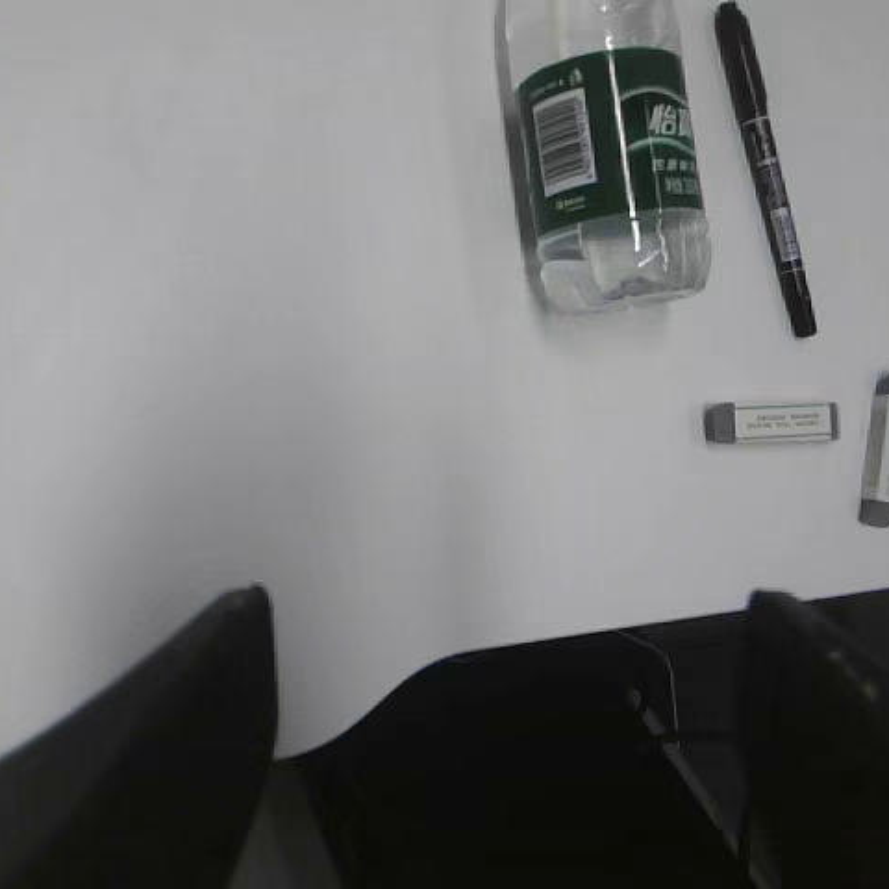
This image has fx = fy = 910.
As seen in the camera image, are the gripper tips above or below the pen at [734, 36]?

below

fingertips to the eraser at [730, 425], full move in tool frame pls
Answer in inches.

right by 3.6 inches, down by 2.2 inches and forward by 9.1 inches

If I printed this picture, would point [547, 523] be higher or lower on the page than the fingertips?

higher

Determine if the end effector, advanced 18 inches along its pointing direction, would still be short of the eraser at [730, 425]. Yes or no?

no

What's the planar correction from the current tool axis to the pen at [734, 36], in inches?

right by 3.7 inches and up by 3.3 inches

